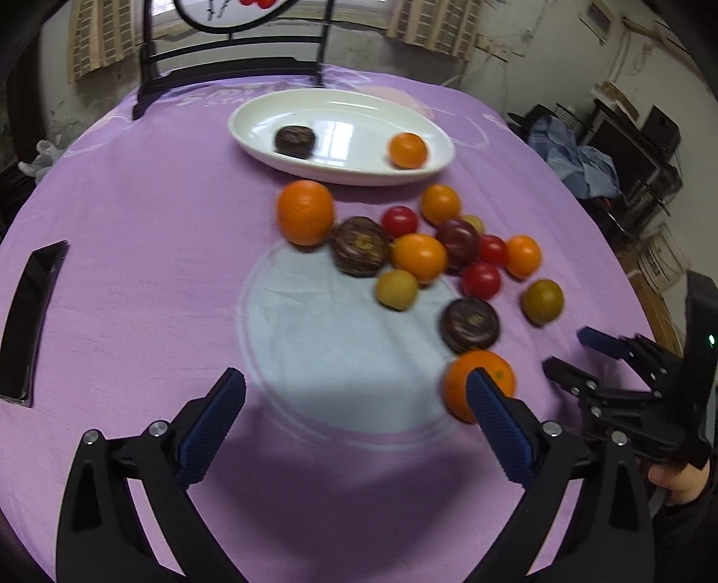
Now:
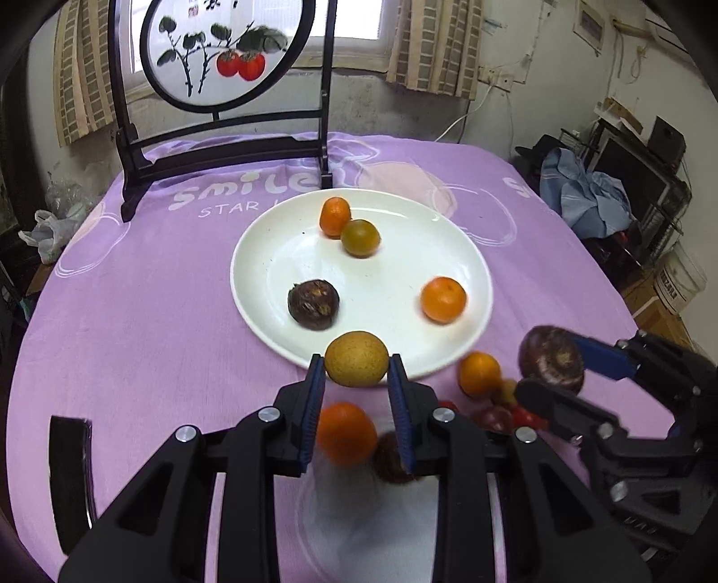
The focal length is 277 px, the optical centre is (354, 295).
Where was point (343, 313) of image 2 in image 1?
[319, 155]
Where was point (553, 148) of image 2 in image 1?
[544, 115]
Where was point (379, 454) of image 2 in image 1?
[337, 238]
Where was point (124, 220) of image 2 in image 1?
[134, 118]
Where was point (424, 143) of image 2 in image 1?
[414, 82]
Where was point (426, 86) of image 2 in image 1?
[423, 42]
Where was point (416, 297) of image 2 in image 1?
[386, 155]
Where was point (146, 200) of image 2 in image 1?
[156, 105]
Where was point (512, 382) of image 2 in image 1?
[474, 218]
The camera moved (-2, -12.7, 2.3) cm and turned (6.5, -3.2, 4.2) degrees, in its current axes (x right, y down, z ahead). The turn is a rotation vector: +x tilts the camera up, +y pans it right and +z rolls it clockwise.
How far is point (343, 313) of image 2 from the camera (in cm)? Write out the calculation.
Match in image 1: (319, 155)
Lens distortion: too large to triangulate
Depth ≈ 24.8 cm
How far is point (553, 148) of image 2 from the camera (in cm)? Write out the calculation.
Match in image 1: (544, 115)
Lens distortion: too large to triangulate
Depth ≈ 78.6 cm
